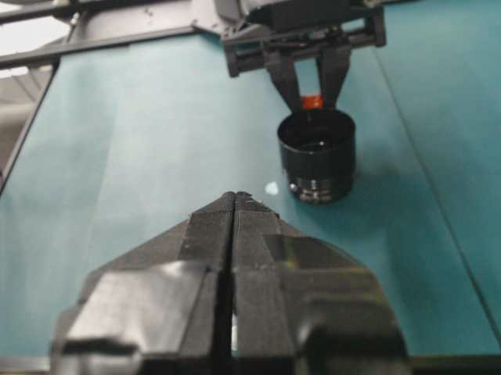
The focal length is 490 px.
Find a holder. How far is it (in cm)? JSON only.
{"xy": [317, 156], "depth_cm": 42.1}
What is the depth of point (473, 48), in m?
0.64
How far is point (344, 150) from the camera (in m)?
0.43
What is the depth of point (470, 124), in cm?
53.0
